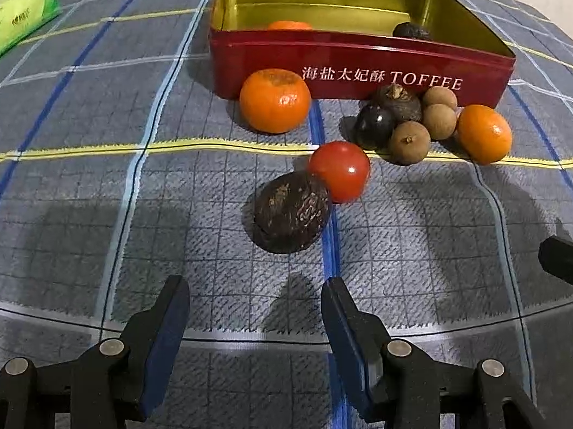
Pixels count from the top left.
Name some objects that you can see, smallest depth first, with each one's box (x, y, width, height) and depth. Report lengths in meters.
dark brown passion fruit: [252, 172, 79, 82], 0.137 m
red tomato: [308, 141, 62, 62], 0.152 m
orange tangerine: [456, 104, 56, 61], 0.164 m
brown longan: [390, 121, 41, 44], 0.165 m
black plum: [354, 103, 44, 46], 0.178 m
orange tangerine: [239, 69, 72, 65], 0.178 m

